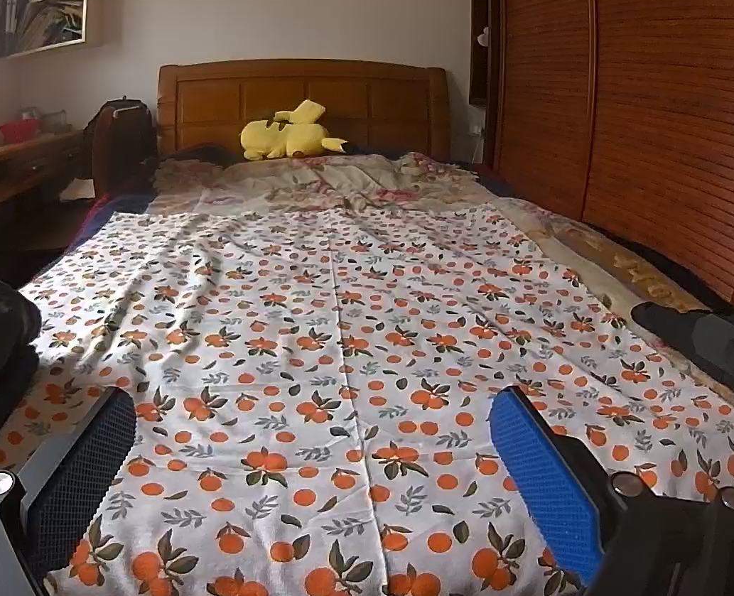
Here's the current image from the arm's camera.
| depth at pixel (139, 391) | 510 millimetres |
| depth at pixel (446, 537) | 346 millimetres |
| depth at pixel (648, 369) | 577 millimetres |
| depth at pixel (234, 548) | 318 millimetres |
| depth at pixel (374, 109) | 2053 millimetres |
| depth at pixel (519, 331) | 710 millimetres |
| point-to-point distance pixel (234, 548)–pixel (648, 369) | 614 millimetres |
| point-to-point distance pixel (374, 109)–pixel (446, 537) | 2061 millimetres |
